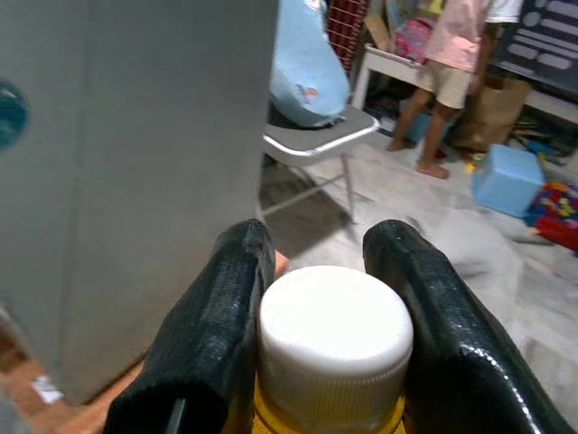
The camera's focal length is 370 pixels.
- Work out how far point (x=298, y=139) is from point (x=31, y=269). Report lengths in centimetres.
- Straight line: 68.4 centimetres.
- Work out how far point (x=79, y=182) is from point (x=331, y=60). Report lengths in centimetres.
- Straight line: 86.0 centimetres.
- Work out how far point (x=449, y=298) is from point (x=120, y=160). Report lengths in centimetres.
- Straight line: 43.1 centimetres.
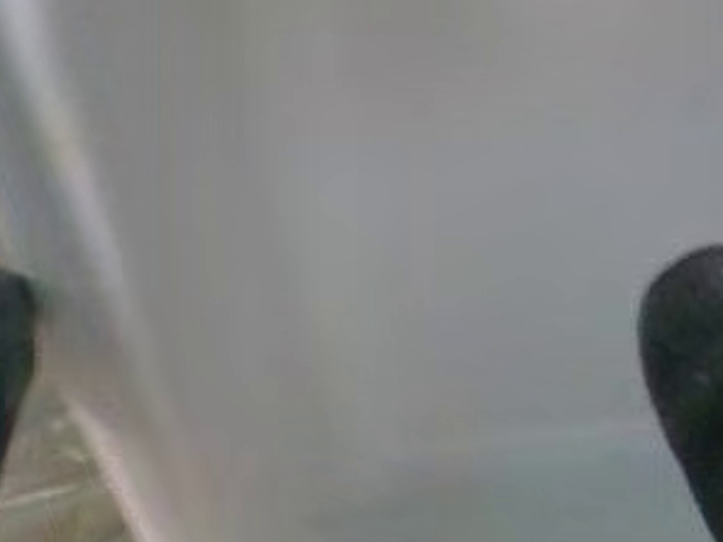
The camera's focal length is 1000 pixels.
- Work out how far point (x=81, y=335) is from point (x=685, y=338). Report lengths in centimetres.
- Straight line: 6.4 centimetres.
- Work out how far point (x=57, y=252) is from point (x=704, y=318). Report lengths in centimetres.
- Straight line: 6.7 centimetres.
